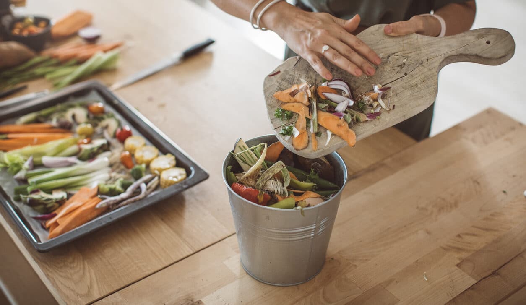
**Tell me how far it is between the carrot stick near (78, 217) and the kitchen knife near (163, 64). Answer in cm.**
~53.1 centimetres

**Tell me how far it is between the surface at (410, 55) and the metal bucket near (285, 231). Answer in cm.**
~33.9 centimetres

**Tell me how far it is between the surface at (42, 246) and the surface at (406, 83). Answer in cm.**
~58.6 centimetres

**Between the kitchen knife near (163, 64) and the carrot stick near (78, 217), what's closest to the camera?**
The carrot stick

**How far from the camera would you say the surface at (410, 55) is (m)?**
~1.110 metres

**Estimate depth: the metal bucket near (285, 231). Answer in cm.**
~98.4 centimetres

